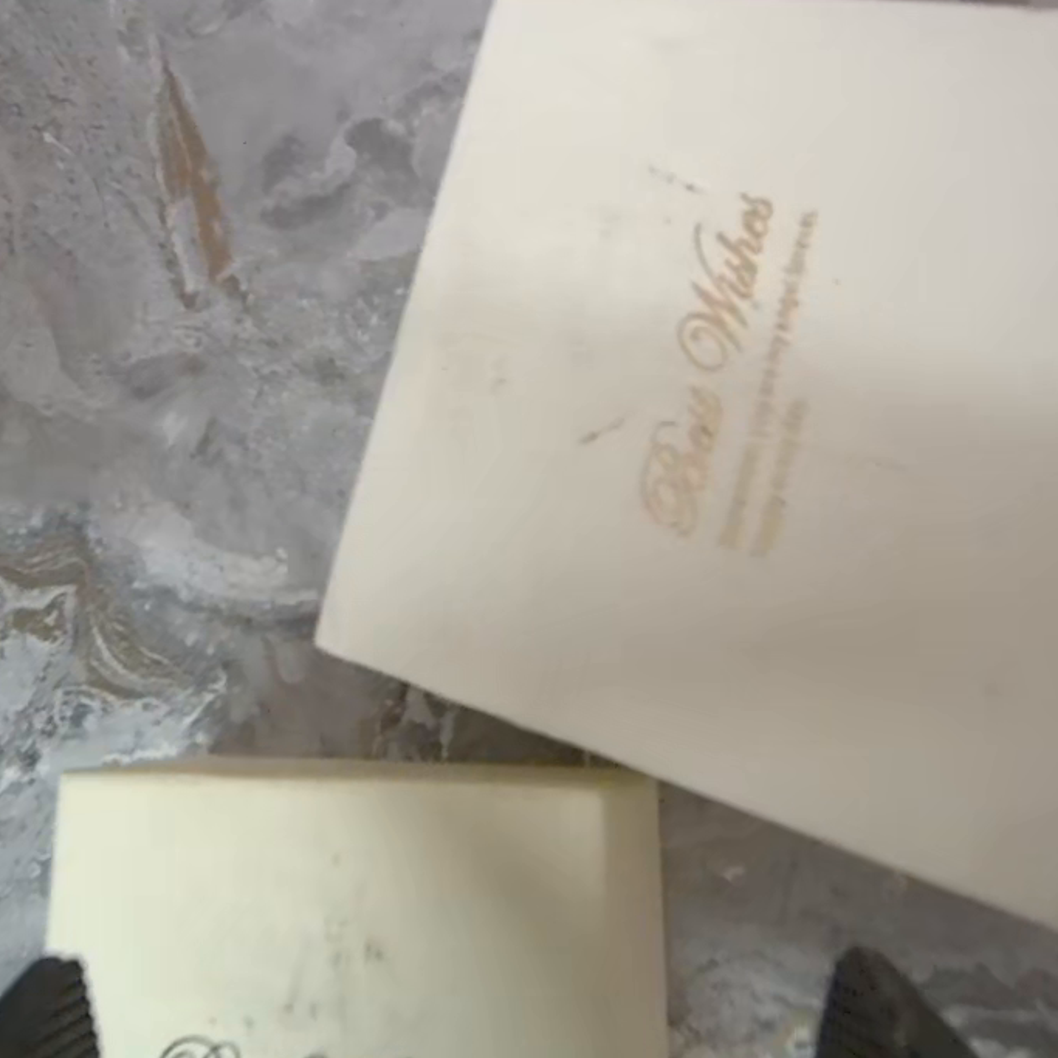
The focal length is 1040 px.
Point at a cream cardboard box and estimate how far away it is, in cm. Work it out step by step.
Location: (786, 467)
Endpoints: (703, 790), (902, 2)
Apparent size = √((902 − 703)² + (790 − 2)²) = 813 px
True size ≈ 9.4 cm
Depth = focal length × true size / apparent size = 1040 × 9.4 / 813 = 12.0 cm
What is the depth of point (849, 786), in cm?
11.4
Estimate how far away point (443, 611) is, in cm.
13.6
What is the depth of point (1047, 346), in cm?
11.6
